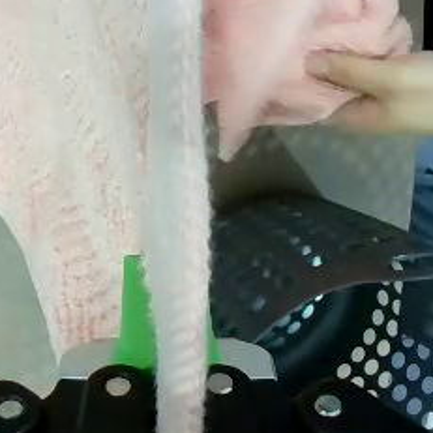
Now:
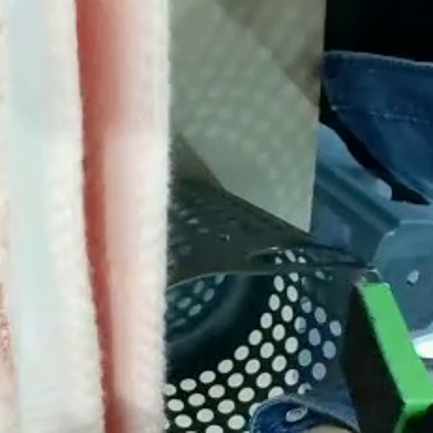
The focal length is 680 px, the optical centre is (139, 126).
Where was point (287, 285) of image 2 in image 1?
[392, 298]
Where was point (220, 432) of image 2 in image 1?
out of view
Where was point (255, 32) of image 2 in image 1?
hidden
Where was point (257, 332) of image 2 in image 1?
[360, 349]
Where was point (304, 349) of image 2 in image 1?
[412, 363]
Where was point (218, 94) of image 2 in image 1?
hidden
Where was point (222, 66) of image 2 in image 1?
hidden
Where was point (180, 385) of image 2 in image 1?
hidden
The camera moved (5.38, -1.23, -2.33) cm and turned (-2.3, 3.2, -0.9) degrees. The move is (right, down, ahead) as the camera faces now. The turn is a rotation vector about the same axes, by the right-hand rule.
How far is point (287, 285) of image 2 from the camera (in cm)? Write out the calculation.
In image 1: (392, 298)
Lens distortion: too large to triangulate
Depth by eye ≈ 59.5 cm
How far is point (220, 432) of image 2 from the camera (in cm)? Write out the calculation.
In image 1: out of view, so can't triangulate
Depth by eye ≈ 57.2 cm
